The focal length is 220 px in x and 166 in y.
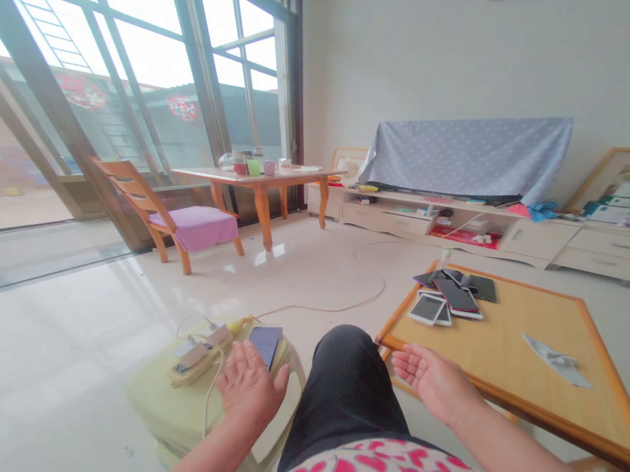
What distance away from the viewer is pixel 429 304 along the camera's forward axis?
59.6cm

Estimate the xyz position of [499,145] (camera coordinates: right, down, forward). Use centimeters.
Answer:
(137.1, -89.2, 160.6)

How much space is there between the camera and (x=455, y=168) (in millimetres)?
1872

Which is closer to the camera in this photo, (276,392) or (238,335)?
(276,392)

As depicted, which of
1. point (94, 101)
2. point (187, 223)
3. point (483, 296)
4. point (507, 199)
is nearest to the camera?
point (483, 296)

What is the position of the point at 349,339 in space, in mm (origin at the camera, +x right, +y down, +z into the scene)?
(78, 310, 492)

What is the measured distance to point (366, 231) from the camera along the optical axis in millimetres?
2349

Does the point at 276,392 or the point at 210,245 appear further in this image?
the point at 210,245

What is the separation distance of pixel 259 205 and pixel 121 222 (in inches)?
45.56

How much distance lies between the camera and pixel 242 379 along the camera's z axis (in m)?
0.401

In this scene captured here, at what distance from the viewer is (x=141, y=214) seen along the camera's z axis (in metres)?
1.616

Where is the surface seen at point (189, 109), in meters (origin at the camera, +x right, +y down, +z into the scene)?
(-1.560, -2.111, 3.014)

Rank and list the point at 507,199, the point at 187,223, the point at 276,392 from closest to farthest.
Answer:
the point at 276,392 < the point at 187,223 < the point at 507,199

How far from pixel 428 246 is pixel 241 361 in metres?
1.871

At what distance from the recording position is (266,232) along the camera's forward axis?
1861 mm

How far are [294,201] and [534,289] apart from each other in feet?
8.948

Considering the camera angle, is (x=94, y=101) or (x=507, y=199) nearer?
(x=507, y=199)

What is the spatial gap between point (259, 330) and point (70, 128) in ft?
5.935

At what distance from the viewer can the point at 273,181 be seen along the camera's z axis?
62.09 inches

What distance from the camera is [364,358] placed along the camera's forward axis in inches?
17.99

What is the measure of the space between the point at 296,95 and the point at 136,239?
7.739ft

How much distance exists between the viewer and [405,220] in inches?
84.46

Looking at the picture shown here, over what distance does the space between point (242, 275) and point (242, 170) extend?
95.6 cm
